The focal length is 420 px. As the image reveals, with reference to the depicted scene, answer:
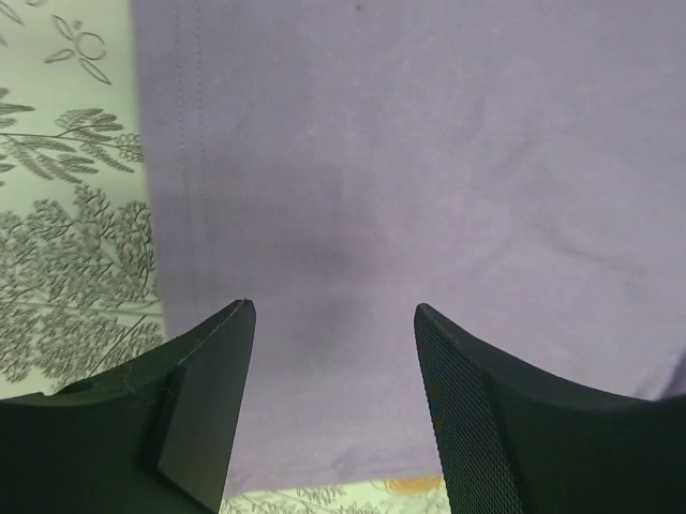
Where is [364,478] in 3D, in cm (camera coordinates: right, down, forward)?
(1.7, 12.3, 23.6)

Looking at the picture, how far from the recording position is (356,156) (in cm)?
15.8

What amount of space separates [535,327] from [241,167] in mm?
158

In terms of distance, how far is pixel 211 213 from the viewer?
159 millimetres

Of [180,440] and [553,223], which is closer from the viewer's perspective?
[180,440]

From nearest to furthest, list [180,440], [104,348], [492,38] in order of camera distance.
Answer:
1. [180,440]
2. [492,38]
3. [104,348]

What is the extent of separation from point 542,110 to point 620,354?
0.478 feet

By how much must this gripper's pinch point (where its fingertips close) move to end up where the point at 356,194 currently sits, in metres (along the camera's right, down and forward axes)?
(0.010, -0.044, 0.015)

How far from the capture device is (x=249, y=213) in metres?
0.16

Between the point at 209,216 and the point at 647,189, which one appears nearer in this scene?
the point at 209,216

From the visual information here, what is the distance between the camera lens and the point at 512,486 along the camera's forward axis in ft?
0.22

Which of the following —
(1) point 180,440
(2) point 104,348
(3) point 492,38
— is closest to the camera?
(1) point 180,440

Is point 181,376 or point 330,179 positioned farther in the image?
point 330,179

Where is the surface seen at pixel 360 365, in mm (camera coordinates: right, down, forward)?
(12, 50, 201)

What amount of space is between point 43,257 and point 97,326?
34 millimetres

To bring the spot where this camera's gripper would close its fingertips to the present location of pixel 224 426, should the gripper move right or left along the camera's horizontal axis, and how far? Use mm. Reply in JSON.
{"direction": "left", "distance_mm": 28}

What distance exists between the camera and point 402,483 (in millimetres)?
242

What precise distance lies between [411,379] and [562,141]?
0.416 ft

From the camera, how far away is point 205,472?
3.86 inches

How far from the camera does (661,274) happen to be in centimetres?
20.4

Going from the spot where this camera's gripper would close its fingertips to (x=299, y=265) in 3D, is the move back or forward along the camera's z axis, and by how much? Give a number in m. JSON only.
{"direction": "forward", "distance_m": 0.025}

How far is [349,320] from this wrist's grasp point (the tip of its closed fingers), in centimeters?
4.2

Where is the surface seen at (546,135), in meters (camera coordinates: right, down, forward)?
(0.084, -0.050, 0.166)

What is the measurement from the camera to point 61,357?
17.6 centimetres

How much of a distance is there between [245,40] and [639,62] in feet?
0.48

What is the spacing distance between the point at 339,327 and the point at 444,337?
0.09m

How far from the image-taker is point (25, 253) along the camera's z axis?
15.6 centimetres
